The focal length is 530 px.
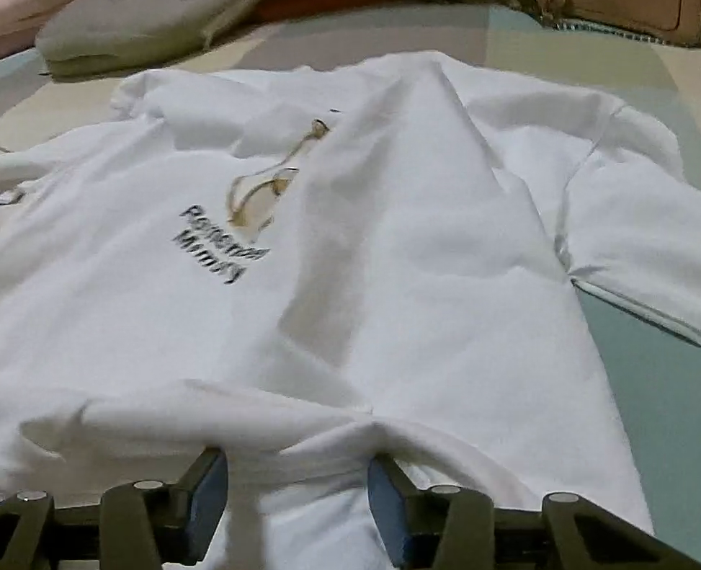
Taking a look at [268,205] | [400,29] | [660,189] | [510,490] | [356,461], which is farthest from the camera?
[400,29]

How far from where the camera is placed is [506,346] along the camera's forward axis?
0.173m

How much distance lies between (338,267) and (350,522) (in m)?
0.094

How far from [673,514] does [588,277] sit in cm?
10.4

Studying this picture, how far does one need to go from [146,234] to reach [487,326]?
19.6 cm

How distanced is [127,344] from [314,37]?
1.391ft

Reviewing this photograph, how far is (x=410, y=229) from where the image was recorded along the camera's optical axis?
0.698ft

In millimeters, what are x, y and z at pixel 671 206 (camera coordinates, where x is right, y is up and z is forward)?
(154, 41, 224)

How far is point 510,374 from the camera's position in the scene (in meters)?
0.167

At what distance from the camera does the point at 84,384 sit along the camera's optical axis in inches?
8.25

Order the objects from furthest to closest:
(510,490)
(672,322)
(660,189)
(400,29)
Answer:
(400,29) > (660,189) > (672,322) > (510,490)

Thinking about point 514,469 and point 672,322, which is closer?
point 514,469

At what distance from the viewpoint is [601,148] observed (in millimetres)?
267

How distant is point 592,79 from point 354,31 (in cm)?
25.7

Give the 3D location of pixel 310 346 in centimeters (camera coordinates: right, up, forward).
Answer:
(-1.4, -2.1, 18.1)

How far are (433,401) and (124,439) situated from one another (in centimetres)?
9.5

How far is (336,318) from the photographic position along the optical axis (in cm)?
19.1

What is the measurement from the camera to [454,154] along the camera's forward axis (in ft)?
0.766

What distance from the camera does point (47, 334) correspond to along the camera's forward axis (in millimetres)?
239

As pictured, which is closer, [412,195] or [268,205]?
[412,195]

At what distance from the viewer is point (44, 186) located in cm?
34.7

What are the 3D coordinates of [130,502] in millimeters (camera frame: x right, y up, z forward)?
(-38, -38, 84)

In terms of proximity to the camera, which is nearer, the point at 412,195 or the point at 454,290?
the point at 454,290
